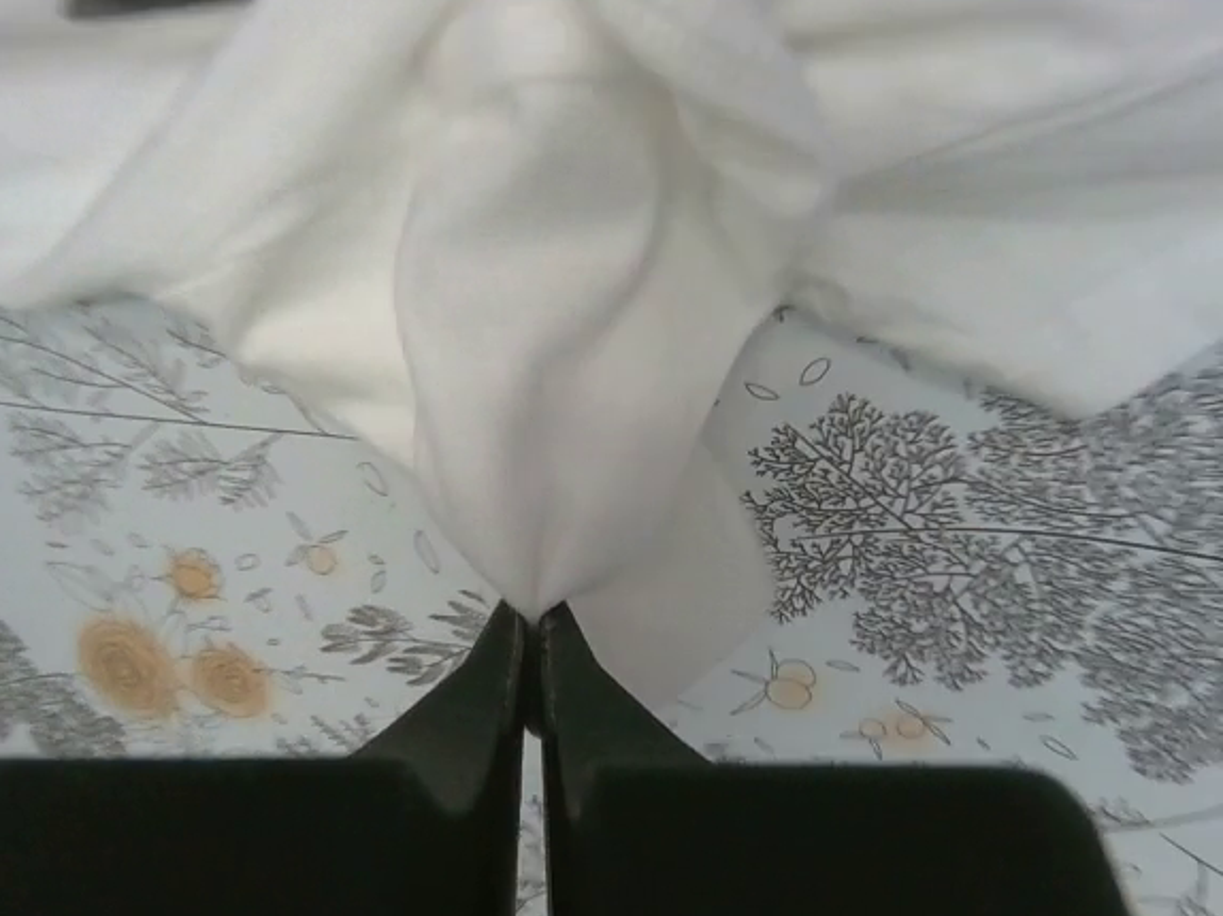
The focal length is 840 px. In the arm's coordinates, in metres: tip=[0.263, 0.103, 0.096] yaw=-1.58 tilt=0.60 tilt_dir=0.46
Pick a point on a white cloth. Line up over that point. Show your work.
White cloth: at (501, 218)
Spot straight below the gripper: (583, 544)
Offset right in the picture ≈ -0.023 m
Offset up in the picture ≈ 0.066 m
Picture right, in the arm's axes = (cos(yaw), sin(yaw)) = (cos(-1.58), sin(-1.58)) = (-0.009, -1.000)
Picture up, in the arm's axes = (-sin(yaw), cos(yaw)) = (1.000, -0.009)
Move = offset right · picture right + offset up · picture up = -0.023 · (-0.009, -1.000) + 0.066 · (1.000, -0.009) = (0.066, 0.022) m
Goal = tip + move = (0.263, 0.103) + (0.066, 0.022) = (0.329, 0.125) m
Length of the move = √(0.066² + 0.022²) = 0.070 m
Lined up to begin with (within 0.02 m)? 0.070 ≥ 0.02, so no
